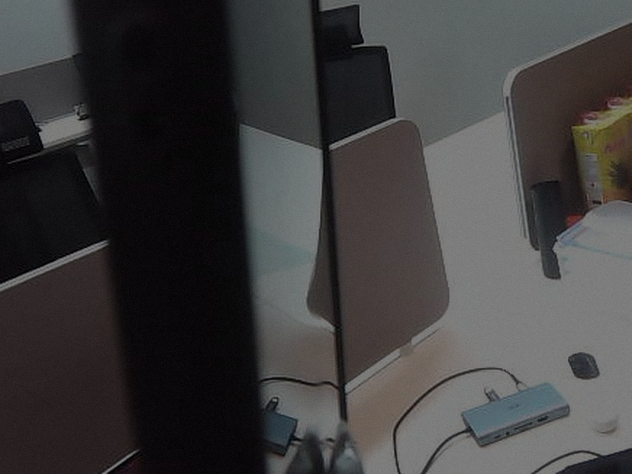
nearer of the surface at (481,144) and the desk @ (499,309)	The desk @ (499,309).
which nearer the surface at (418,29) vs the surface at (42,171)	The surface at (42,171).
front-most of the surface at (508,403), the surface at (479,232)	The surface at (508,403).
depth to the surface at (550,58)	103.8 centimeters.
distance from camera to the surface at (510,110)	101.1 centimeters.
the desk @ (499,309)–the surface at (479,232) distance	30.8 centimeters.
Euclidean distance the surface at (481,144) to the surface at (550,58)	80.6 centimeters.
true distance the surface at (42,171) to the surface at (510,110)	160.2 centimeters.
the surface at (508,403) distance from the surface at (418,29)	258.9 centimeters.
